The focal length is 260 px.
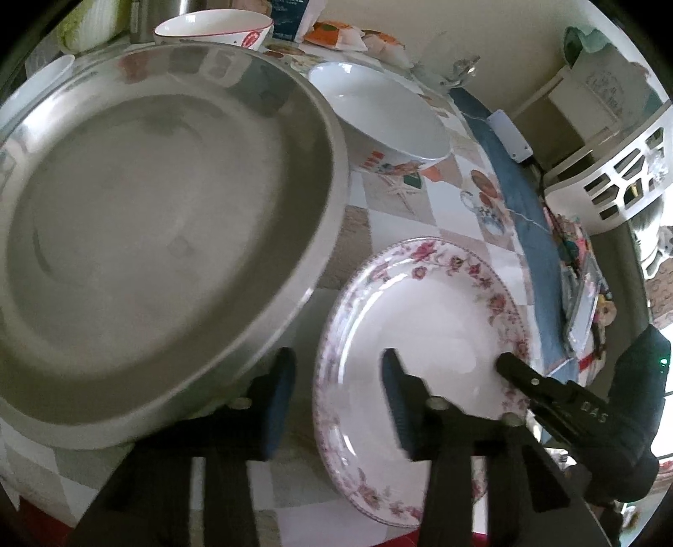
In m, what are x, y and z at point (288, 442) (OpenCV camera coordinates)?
(-0.024, 0.077, 0.111)

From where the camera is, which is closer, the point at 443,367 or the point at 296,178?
the point at 296,178

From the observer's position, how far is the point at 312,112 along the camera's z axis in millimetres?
108

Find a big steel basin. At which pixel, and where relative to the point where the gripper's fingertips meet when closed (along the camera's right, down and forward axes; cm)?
(160, 235), offset (-7.7, -5.9, -3.7)

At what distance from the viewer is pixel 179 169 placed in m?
0.104

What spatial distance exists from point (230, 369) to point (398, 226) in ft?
0.509

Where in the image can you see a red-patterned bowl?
(219, 27)

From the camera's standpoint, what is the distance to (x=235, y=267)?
10.1 centimetres

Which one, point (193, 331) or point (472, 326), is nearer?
point (193, 331)

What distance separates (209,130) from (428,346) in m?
0.188

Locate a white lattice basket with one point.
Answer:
[622, 177]

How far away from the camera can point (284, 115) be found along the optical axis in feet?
0.384

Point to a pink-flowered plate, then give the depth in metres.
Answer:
[433, 319], 0.160 metres

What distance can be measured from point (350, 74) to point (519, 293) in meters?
0.266

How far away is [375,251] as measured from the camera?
16.6cm

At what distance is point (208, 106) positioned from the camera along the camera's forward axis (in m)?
0.118

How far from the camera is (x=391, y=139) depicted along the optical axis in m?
0.175

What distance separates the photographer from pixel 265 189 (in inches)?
4.61

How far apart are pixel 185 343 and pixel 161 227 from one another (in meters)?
0.056

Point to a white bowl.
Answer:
(378, 110)

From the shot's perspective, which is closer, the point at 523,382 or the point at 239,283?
the point at 239,283

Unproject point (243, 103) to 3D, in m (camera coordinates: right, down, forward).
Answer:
(-0.057, -0.115, 0.122)
